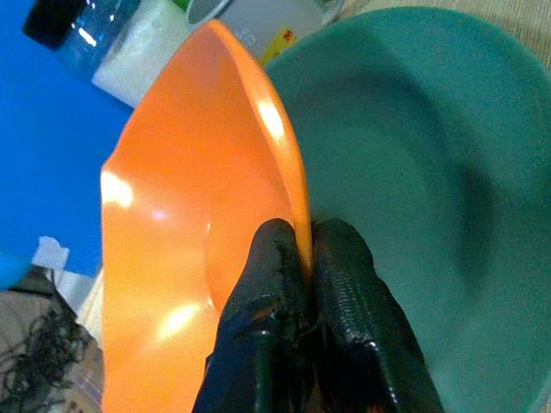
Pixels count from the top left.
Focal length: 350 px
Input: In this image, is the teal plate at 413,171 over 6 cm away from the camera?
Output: Yes
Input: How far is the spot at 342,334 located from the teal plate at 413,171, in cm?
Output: Roughly 10.2 cm
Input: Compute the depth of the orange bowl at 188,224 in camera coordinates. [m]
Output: Roughly 0.207 m
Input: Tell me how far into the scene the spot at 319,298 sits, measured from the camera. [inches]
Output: Roughly 2.7 in
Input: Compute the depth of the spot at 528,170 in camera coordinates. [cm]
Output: Roughly 10.3 cm
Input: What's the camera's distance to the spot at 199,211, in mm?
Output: Roughly 201 mm
